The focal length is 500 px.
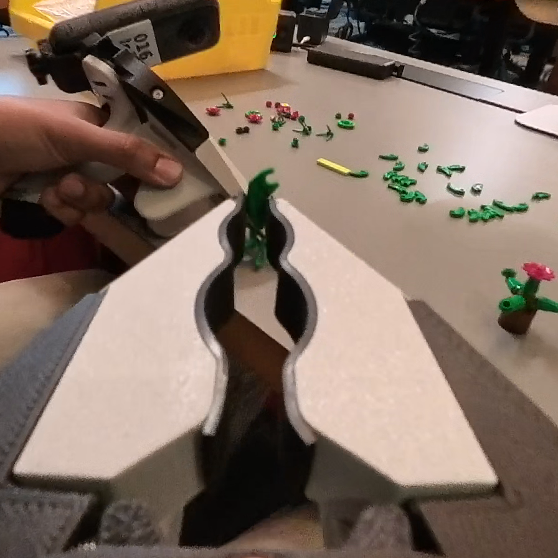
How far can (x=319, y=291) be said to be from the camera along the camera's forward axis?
0.097 metres

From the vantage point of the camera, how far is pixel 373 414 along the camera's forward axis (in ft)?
0.245

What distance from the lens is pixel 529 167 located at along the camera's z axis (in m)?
0.500

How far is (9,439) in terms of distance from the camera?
0.069 metres

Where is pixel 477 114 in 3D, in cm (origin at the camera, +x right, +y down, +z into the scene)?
(25.6, -21.6, 64.5)

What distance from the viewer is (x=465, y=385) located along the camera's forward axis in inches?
3.14

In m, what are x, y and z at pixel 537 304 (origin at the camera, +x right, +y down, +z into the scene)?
(0.134, 0.012, 0.269)

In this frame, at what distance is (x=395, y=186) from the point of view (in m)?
0.416

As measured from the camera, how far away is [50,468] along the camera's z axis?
0.066m

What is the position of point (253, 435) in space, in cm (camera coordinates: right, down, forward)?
(-1.2, 7.3, 24.4)

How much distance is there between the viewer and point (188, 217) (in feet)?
1.020

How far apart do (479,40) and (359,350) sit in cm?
236.6

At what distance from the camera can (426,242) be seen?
0.349 m
